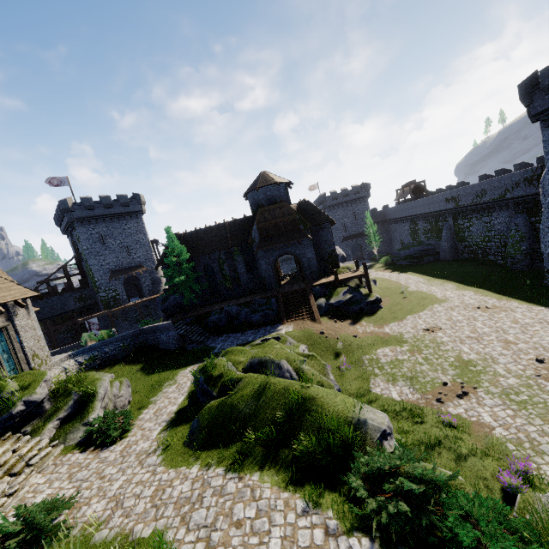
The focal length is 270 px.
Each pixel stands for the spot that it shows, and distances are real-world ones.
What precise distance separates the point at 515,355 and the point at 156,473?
724 inches

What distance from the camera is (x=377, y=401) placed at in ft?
46.8

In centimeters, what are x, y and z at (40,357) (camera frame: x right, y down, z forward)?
(-1599, 566, 1878)

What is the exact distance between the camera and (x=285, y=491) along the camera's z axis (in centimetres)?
746

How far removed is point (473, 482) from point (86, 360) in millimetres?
26168

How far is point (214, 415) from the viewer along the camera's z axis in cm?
1067

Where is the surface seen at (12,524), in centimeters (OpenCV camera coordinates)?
(-667, 637, 699)

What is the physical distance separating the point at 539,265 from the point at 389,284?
14691 millimetres

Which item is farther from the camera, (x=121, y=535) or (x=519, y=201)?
(x=519, y=201)

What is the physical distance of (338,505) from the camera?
6.64 meters

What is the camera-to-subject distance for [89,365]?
22.9m

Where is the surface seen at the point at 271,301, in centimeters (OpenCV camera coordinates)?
(-29, 265, 2694)

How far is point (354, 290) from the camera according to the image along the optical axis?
27.6m

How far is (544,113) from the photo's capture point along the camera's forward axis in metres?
21.3

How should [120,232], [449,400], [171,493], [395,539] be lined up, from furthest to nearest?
1. [120,232]
2. [449,400]
3. [171,493]
4. [395,539]

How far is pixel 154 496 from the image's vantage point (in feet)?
27.1

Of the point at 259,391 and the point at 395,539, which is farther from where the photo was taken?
the point at 259,391

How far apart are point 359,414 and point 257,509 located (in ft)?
13.2

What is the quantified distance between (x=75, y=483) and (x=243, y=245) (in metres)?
25.9

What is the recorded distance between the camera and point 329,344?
21.0 meters

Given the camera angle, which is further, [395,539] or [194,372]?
[194,372]

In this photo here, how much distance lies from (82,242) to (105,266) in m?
4.62

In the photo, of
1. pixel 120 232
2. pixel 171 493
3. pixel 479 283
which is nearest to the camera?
pixel 171 493
